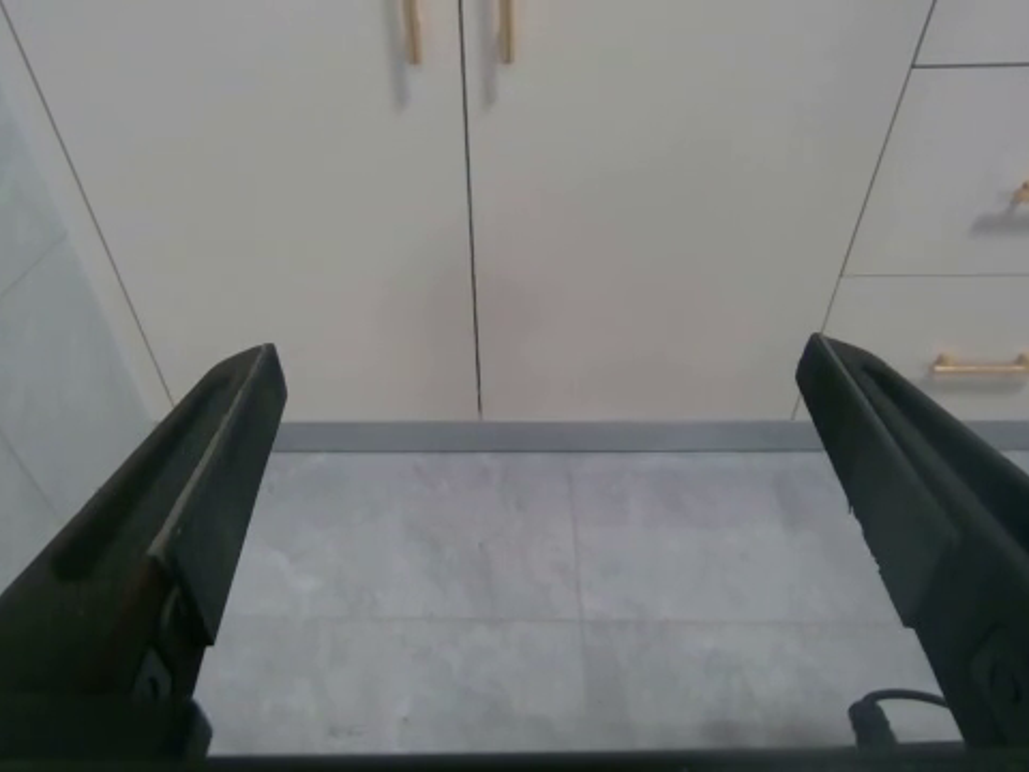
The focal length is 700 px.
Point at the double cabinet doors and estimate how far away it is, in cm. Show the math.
Location: (453, 172)
Endpoints: (93, 210), (858, 210)
Apparent span = 858 - 93 = 765 px
True span: about 80.2 cm
Depth = focal length * true span / apparent span = 700 * 80.2 / 765 = 73.4 cm
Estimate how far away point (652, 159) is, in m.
0.69
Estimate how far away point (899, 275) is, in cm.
77.6
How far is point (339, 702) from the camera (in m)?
0.75
